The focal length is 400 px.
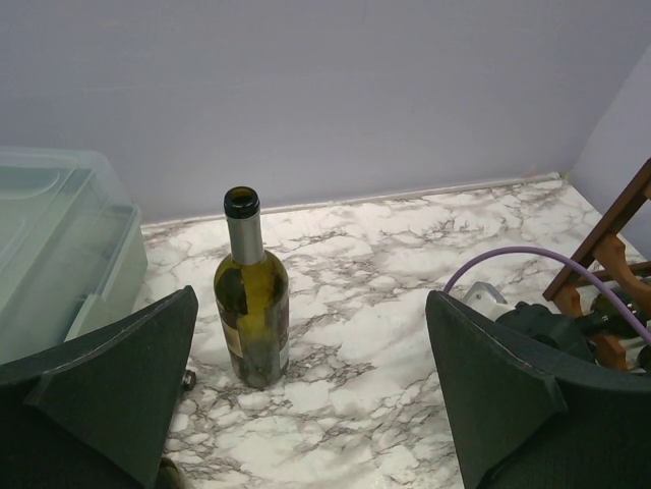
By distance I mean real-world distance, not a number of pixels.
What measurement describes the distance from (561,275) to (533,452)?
24.14 inches

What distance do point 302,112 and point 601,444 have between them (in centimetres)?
62.3

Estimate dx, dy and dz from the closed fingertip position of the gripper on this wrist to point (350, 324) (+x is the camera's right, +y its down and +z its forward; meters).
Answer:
(0.038, 0.090, 0.435)

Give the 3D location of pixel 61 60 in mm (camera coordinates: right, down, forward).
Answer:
(-333, -235, 491)

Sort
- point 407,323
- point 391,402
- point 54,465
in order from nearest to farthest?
point 54,465
point 391,402
point 407,323

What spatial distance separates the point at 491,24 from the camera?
0.600 meters

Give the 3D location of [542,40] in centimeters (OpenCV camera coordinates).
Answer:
(34.7, -34.0, 64.0)

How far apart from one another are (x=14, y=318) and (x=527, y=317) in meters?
0.468

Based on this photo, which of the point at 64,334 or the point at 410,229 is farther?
the point at 410,229

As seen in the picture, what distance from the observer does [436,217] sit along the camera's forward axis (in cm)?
75.6

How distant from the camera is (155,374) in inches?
4.45

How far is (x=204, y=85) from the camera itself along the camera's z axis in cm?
55.7

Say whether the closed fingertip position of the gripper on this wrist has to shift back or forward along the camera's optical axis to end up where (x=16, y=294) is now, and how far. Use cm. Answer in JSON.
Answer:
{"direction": "forward", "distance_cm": 19.9}

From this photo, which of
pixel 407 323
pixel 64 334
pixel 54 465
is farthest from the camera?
pixel 407 323

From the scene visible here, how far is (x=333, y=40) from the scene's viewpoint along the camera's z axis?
0.557 m

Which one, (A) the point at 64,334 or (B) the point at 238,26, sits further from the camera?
(B) the point at 238,26

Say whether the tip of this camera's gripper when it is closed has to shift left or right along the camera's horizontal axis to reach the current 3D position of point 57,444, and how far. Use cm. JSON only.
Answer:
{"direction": "left", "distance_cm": 4.3}

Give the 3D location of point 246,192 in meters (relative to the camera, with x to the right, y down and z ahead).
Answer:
(-0.066, -0.046, 0.320)

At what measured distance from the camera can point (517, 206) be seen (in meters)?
0.795

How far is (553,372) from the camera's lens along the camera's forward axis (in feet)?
0.242

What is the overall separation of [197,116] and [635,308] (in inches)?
25.89

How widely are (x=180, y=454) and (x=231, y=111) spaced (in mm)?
464

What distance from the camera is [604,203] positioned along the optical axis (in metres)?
0.832

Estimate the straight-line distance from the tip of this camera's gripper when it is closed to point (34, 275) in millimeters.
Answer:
344

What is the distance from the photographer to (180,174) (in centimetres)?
65.0

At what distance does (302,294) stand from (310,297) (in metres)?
0.014
